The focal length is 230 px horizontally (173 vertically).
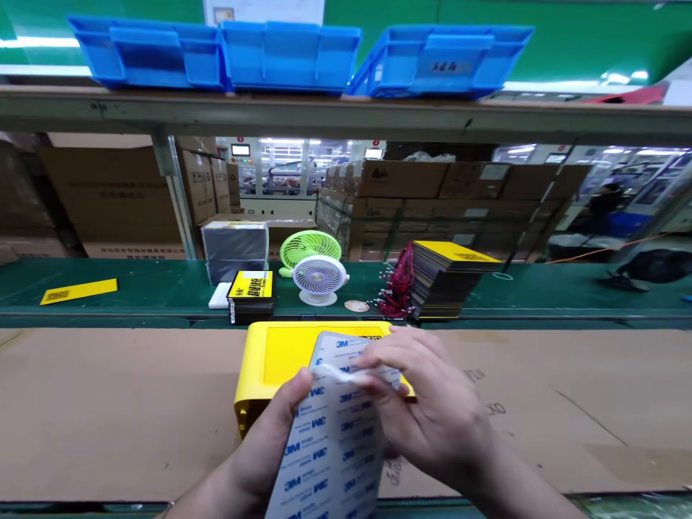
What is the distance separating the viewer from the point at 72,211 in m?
0.738

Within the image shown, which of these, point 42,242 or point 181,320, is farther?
point 42,242

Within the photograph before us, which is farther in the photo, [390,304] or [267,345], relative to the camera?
[390,304]

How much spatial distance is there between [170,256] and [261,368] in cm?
104.3

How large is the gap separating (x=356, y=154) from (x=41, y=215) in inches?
137.44

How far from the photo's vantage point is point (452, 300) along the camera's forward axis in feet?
2.227

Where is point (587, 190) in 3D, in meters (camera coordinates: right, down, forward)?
(5.441, -2.144, 6.879)

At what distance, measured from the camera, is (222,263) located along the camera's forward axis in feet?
2.218

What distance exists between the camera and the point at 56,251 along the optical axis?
79.1 centimetres

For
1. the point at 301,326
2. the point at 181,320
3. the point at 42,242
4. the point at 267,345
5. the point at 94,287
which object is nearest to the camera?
the point at 267,345

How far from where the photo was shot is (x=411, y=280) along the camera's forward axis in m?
0.689

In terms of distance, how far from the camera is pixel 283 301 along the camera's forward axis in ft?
2.203

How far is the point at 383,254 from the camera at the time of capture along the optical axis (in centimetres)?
123.3

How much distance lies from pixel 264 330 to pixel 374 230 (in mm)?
896

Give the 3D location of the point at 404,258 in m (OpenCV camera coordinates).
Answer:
(0.155, -0.003, 0.703)

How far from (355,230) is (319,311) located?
0.619 meters

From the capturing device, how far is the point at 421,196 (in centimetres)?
109.1

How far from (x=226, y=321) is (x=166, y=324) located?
0.511 feet

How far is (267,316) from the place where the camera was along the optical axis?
1.812ft

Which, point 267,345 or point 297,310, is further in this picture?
point 297,310

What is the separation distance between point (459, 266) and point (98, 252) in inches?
58.35

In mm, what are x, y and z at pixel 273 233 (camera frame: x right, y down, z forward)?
(-332, -160, 999)

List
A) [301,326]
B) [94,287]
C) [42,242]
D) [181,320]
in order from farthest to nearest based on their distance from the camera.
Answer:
1. [42,242]
2. [94,287]
3. [181,320]
4. [301,326]
